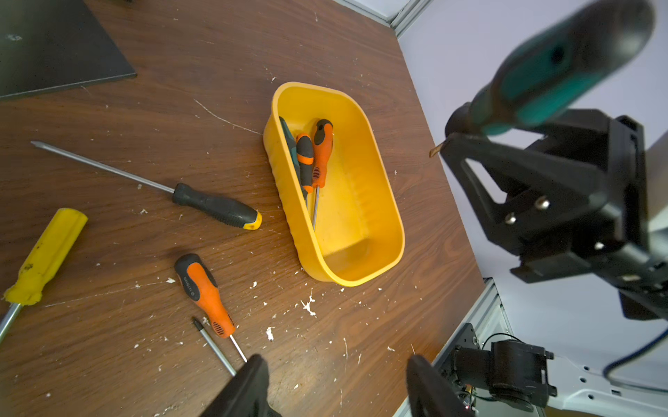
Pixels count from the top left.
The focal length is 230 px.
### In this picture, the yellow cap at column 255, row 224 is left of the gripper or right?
Left

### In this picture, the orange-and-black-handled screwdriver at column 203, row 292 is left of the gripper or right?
Left

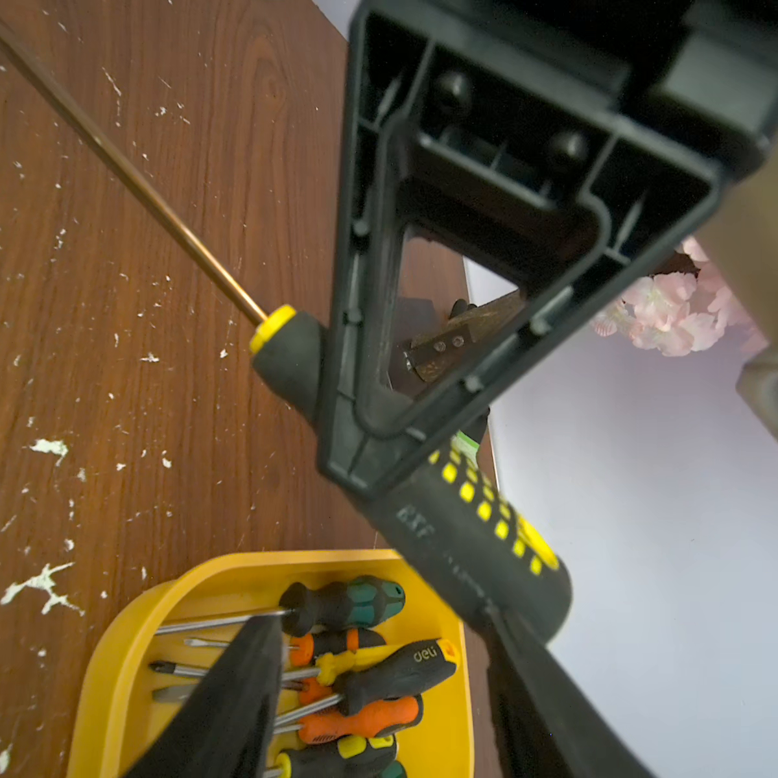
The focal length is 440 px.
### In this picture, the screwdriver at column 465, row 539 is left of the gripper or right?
Right

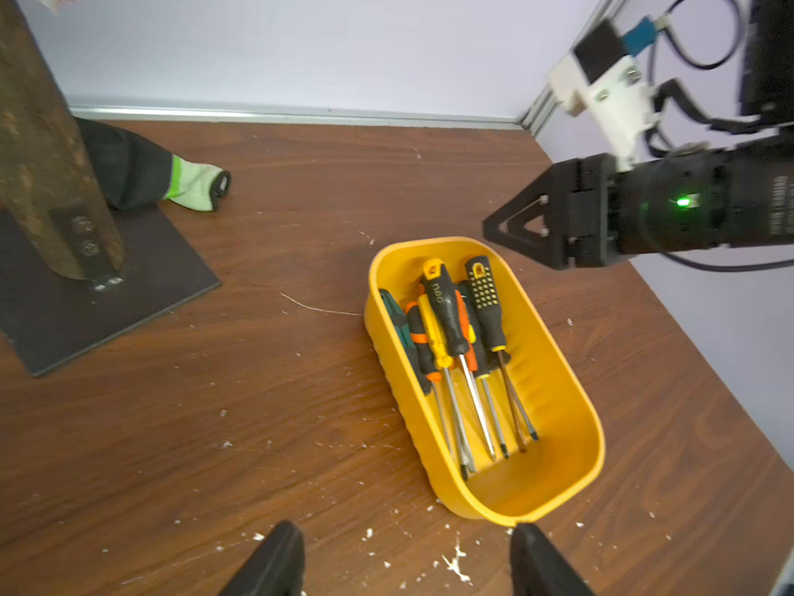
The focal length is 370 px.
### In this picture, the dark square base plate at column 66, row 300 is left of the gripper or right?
Left

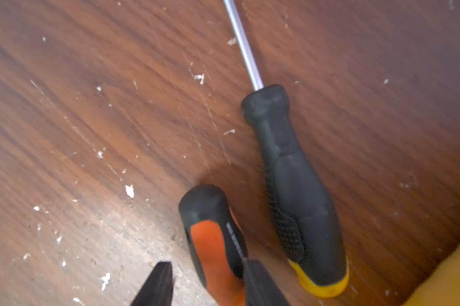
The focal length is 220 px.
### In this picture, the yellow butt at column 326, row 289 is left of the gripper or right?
Right

